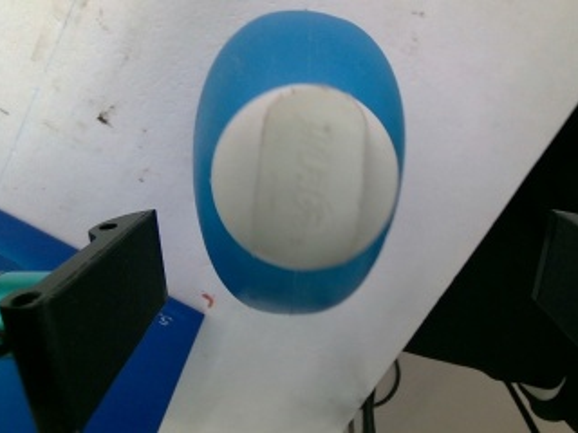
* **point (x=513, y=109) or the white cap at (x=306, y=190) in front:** the white cap at (x=306, y=190)
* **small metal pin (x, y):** no small metal pin in view
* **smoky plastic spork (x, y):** not in the image
